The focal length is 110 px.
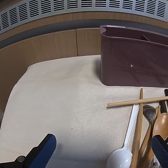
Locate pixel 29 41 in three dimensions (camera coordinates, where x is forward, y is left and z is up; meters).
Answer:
(0.318, 0.180, 0.143)

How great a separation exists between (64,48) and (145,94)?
0.270m

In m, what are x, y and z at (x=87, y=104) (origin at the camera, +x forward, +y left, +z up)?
(0.196, -0.005, -0.036)

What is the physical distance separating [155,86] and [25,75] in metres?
0.347

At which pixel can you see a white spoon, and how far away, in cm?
(121, 158), 11.1 cm

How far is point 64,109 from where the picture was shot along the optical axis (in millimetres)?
192

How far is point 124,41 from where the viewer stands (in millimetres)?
160

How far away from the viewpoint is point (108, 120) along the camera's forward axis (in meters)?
0.166

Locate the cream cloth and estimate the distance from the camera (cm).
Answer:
(59, 109), 19.3 cm

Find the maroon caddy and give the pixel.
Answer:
[141, 64]

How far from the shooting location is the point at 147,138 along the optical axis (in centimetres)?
13.0

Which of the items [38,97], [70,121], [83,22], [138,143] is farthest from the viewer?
[83,22]

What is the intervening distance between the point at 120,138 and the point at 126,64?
126 mm

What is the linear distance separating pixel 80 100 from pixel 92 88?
0.038 metres

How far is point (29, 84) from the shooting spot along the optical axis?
264mm

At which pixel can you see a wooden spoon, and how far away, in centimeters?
[162, 124], 12.8 centimeters

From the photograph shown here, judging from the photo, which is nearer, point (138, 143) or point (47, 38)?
point (138, 143)

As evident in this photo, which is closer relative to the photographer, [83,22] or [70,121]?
[70,121]

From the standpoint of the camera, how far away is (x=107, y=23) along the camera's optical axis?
0.967 feet

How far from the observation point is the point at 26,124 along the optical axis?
6.93 inches

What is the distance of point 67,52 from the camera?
351 millimetres
